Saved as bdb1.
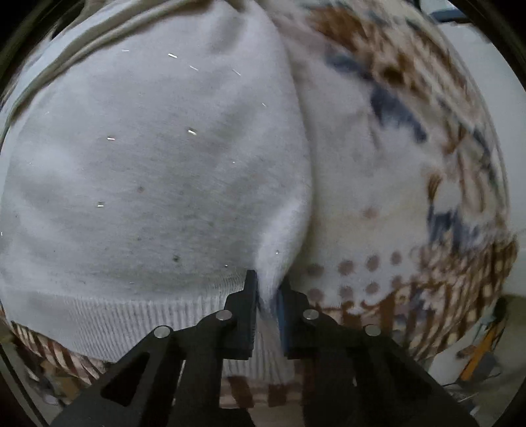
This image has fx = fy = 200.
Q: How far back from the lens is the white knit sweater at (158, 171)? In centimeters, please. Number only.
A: 11
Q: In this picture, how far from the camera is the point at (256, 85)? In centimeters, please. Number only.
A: 12
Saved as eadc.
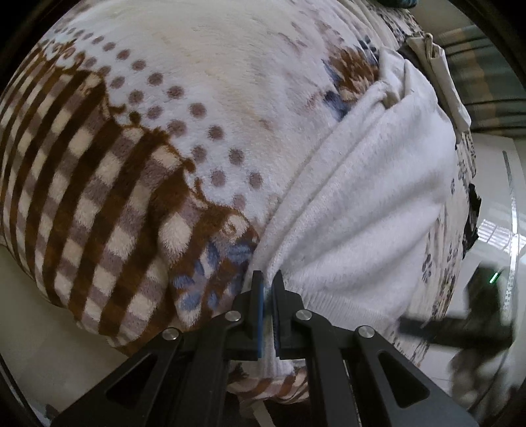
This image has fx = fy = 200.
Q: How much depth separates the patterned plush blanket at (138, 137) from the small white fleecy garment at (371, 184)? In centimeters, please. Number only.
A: 5
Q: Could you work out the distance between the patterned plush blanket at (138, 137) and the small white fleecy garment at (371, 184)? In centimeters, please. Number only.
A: 19
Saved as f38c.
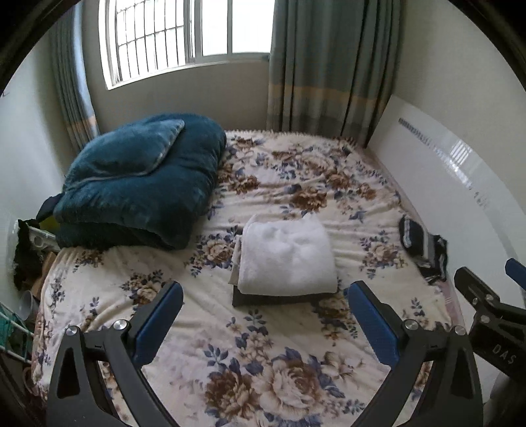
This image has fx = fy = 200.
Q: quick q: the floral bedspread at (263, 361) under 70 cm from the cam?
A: yes
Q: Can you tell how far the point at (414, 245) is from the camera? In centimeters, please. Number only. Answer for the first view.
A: 13
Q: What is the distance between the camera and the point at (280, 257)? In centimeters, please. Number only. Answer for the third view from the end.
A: 12
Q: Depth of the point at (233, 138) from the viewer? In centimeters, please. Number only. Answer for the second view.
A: 13
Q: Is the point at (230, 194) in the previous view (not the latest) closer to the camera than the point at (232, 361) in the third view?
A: yes
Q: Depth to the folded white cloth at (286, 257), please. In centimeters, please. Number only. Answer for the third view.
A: 48
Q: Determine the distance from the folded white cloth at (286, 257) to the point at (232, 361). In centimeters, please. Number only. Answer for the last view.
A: 30
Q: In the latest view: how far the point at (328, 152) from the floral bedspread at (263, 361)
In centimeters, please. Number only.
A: 105
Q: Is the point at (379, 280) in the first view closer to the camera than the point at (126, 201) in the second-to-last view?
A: no
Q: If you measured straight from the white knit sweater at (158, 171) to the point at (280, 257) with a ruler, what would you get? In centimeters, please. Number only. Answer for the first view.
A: 9
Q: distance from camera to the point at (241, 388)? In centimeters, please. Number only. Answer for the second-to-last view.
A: 13
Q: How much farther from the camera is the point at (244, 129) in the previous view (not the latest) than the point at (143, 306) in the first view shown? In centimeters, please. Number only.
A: 2
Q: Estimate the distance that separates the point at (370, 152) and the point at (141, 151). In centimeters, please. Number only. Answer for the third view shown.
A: 137
